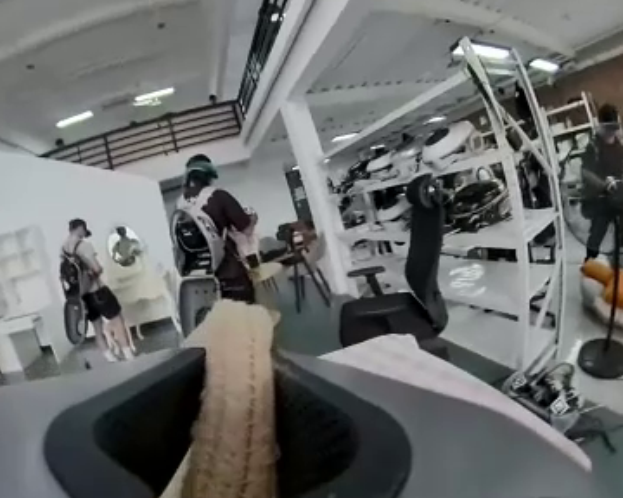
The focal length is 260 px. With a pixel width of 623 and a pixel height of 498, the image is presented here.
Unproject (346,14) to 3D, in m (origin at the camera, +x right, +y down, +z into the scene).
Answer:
(0.351, -1.590, 1.463)

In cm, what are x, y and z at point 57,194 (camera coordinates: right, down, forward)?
(-339.3, -70.1, 242.2)

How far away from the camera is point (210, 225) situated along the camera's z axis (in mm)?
1452

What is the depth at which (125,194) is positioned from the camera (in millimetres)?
2878

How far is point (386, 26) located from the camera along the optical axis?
2.152m

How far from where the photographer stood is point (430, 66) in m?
3.396

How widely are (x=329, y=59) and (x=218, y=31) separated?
3.766m

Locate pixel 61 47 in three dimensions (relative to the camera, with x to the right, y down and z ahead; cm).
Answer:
(-498.7, -433.2, 288.3)

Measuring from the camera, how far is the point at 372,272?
5.749 ft

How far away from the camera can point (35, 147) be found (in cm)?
459.1

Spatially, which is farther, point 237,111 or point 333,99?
point 237,111

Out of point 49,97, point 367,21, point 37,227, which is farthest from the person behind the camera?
point 49,97

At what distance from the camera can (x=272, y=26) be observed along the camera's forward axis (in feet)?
8.355

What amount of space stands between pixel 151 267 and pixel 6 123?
6577 millimetres

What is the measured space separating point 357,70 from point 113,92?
679.7 cm

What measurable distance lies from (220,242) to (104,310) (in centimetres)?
152.9

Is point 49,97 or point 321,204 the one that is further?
point 49,97

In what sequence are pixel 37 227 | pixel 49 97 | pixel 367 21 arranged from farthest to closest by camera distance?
pixel 49 97 > pixel 37 227 > pixel 367 21

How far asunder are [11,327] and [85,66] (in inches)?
239.81

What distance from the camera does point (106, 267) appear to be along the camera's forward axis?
271.7cm

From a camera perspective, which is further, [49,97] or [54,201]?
[49,97]

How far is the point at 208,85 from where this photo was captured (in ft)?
22.722

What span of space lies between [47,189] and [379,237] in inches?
164.61
